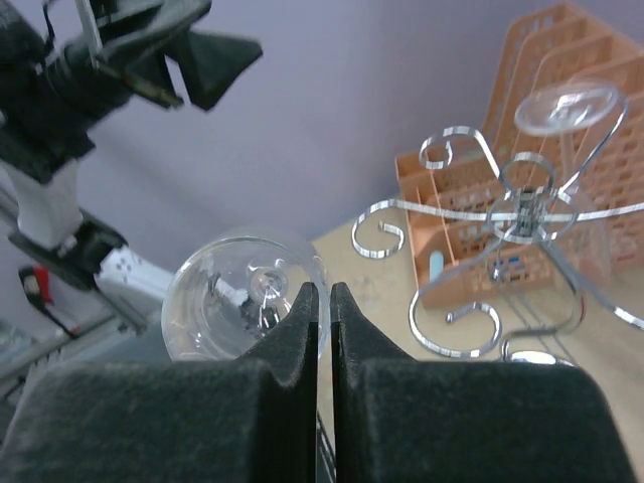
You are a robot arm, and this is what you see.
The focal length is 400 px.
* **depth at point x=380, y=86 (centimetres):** 78
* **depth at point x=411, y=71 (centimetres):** 78
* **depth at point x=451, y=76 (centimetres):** 81
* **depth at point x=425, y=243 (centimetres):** 65
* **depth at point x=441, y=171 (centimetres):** 74
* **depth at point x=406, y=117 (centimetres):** 83
